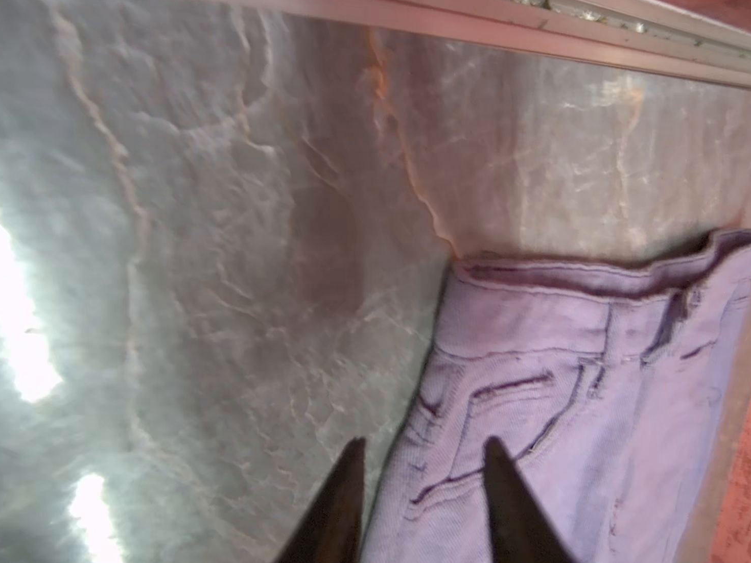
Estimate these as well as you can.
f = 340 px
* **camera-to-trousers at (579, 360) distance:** 185 mm
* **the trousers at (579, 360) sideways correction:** 83 mm right
